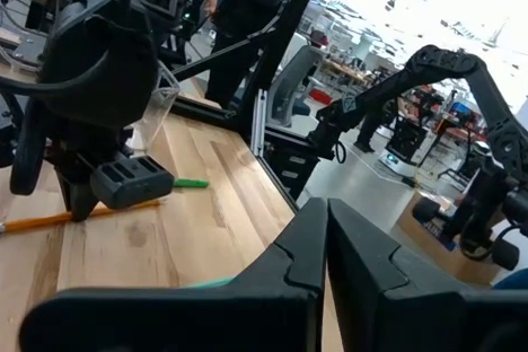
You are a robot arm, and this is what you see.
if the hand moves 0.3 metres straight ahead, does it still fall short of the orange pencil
nope
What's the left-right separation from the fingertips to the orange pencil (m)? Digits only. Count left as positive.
+0.256
